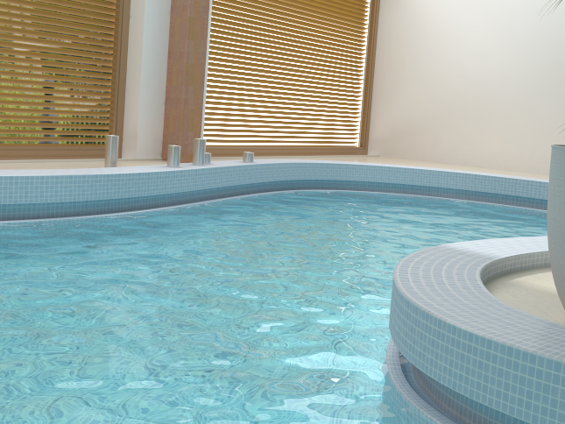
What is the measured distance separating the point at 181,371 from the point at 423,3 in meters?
10.3

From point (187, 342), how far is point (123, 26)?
584 centimetres

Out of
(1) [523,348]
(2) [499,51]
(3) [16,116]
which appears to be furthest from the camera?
(2) [499,51]

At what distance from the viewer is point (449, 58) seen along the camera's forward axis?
466 inches

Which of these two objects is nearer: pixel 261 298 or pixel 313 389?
pixel 313 389

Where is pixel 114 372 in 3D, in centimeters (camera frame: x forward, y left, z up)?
(276, 58, -56)

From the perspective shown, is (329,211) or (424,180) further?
(424,180)

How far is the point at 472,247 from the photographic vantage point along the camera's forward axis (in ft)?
12.7

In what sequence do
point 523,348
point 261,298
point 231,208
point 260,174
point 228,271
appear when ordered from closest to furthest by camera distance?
point 523,348 < point 261,298 < point 228,271 < point 231,208 < point 260,174

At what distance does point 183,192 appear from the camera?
7.18 metres

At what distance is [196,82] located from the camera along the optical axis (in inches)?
337

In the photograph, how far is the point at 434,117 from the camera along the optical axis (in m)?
12.1

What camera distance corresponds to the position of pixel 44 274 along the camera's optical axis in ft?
13.5

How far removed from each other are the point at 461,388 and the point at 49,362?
1.44m

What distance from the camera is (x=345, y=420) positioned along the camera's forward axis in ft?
8.11

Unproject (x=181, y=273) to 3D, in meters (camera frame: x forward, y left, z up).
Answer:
(4.36, 0.56, -0.34)

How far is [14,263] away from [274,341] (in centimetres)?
182

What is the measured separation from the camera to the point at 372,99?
12.7 metres

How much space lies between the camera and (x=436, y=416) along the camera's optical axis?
253 cm

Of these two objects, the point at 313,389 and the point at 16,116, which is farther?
the point at 16,116

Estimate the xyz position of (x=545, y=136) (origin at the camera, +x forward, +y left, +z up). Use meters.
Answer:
(11.06, -3.81, 1.09)

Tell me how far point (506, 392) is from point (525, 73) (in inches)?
383

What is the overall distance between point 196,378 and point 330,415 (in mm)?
520
